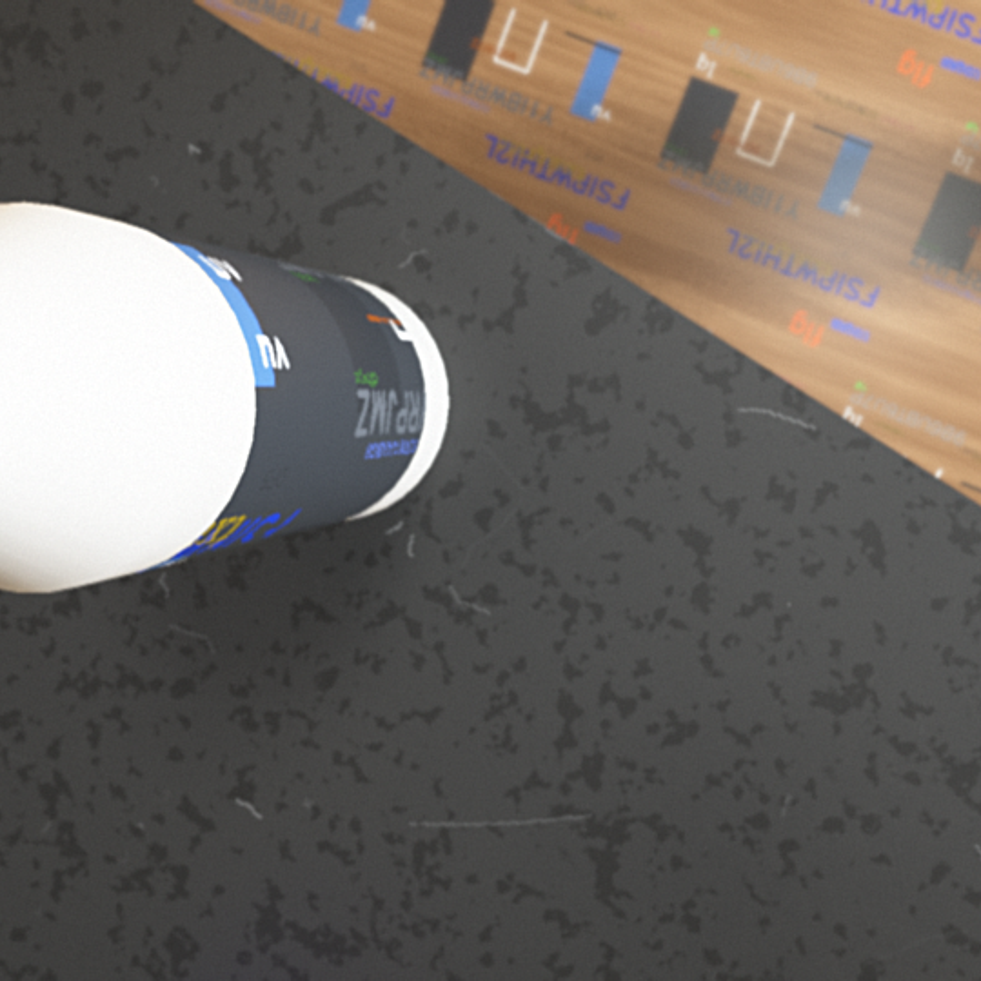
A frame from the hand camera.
delta to the bottle (gripper frame) (cm; positive means right and down and forward) ... -5.8, -1.9, 9.1
the surface at (858, 569) distance along gripper axis (cm) ... 17.8
Fingers up or down in cam image for the surface at (20, 260) ... up
the surface at (20, 260) forward offset from the gripper tips along the approach axis (cm) ... 8.9
